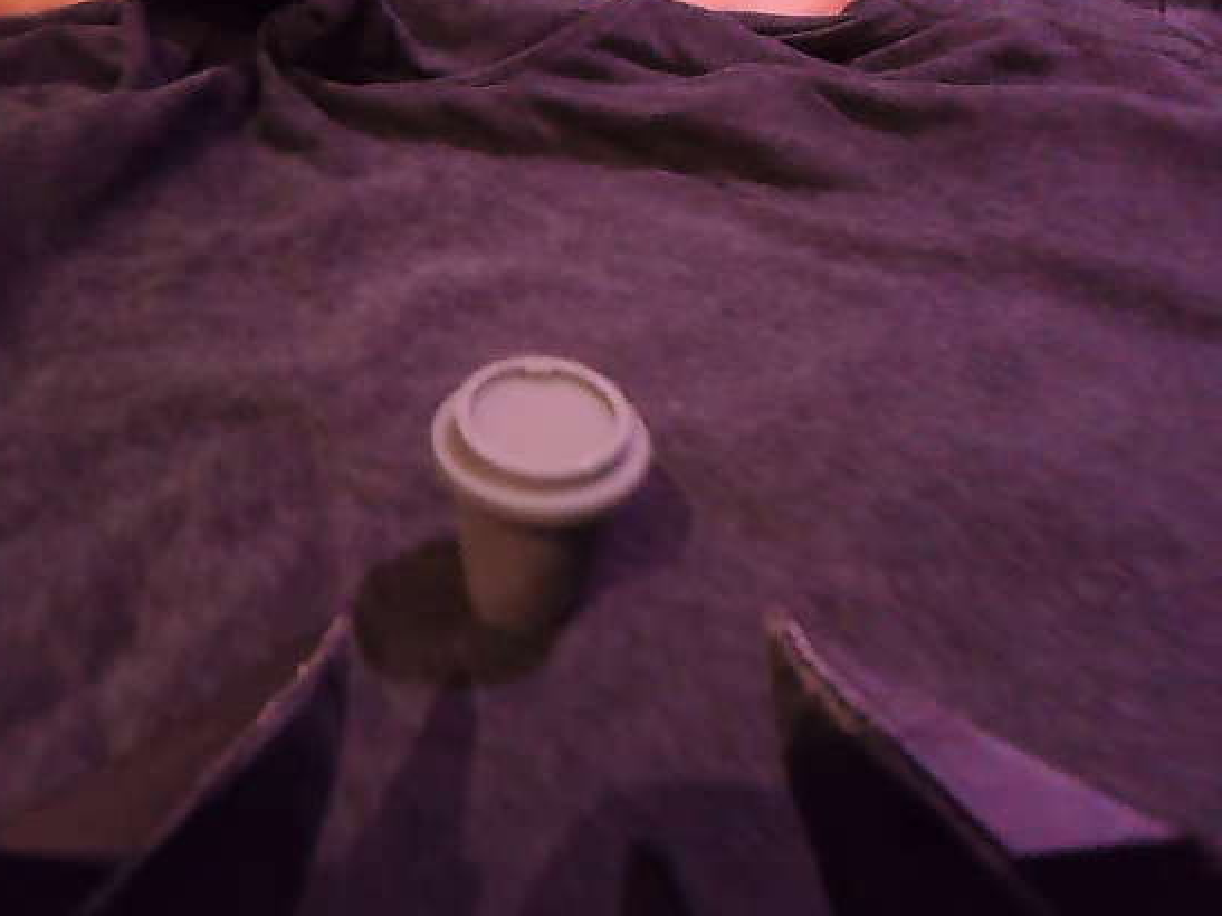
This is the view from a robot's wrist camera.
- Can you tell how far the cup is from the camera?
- About 6 inches.
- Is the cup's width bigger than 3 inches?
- No.
